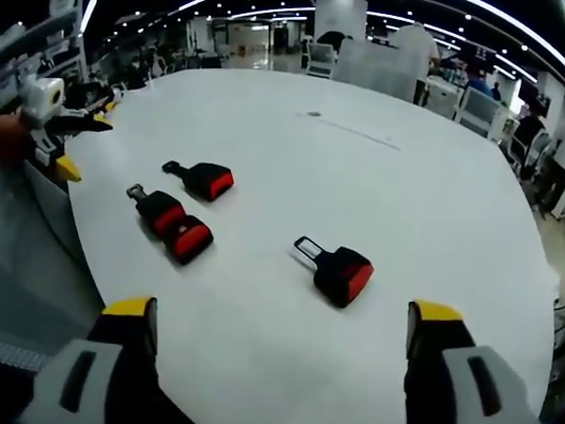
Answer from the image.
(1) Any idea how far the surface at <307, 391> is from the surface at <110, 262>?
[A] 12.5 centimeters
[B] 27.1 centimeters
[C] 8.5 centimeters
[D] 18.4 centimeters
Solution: [B] 27.1 centimeters
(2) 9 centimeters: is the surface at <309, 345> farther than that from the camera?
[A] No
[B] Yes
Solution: [B] Yes
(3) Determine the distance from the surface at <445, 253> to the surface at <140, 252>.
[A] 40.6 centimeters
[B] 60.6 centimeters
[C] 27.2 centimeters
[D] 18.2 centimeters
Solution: [A] 40.6 centimeters
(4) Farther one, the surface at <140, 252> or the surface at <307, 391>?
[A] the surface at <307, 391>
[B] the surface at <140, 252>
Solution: [B] the surface at <140, 252>
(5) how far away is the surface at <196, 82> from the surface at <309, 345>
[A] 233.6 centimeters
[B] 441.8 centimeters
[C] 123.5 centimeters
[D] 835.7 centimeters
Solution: [C] 123.5 centimeters
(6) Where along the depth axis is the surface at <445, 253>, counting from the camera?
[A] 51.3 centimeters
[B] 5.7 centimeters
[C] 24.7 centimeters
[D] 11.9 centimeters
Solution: [C] 24.7 centimeters
